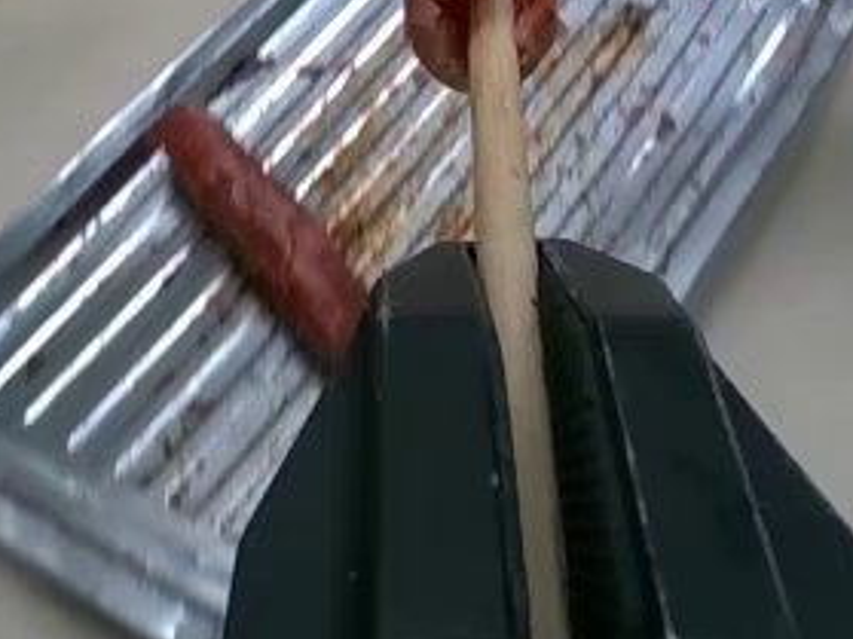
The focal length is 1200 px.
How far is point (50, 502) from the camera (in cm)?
20.7
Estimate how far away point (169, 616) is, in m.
0.19
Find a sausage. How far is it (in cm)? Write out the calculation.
Position in the image: (285, 252)
Edge pixels: (234, 253), (296, 203)
Apparent size = √((296 − 234)² + (253 − 203)²) = 80 px
Physical size ≈ 1.6 cm
Depth = focal length × physical size / apparent size = 1200 × 1.6 / 80 = 24.0 cm
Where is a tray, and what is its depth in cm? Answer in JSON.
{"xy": [96, 402], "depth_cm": 21.9}
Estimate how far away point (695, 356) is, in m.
0.08
